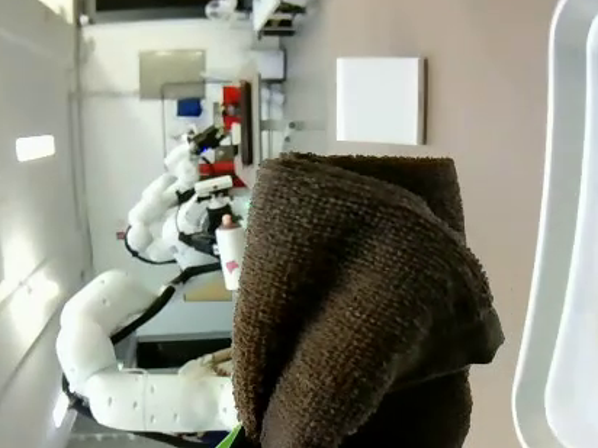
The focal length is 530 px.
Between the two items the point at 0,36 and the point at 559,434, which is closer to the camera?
the point at 559,434

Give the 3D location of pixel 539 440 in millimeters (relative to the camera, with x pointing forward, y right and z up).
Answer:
(372, 197, -168)

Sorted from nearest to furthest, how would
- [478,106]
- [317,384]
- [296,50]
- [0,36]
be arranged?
[317,384]
[478,106]
[0,36]
[296,50]

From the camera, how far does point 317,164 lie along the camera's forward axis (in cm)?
11.9

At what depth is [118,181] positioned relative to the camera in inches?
228.13

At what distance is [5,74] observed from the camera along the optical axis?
11.494 feet

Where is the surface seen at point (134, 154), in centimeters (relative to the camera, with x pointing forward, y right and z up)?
(579.3, -184.8, 81.4)

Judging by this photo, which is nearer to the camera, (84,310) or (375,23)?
(375,23)

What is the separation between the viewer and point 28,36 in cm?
398.0

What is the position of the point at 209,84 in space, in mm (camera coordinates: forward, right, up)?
(5862, -991, 1600)

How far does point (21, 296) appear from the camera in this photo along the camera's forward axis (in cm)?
362.8

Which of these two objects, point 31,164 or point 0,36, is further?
point 31,164

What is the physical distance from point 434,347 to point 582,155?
30.4 centimetres

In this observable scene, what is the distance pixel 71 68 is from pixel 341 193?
19.407 ft

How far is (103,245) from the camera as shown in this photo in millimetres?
5902

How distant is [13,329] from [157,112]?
10.392ft

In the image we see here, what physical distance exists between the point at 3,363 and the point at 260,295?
12.281 feet

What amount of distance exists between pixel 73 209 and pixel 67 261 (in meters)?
0.635

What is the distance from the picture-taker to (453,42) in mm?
549

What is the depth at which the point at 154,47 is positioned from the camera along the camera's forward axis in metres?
5.673

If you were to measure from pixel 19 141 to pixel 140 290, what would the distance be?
337.9cm

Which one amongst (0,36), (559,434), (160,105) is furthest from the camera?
(160,105)

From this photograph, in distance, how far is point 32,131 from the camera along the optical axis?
408.7 cm
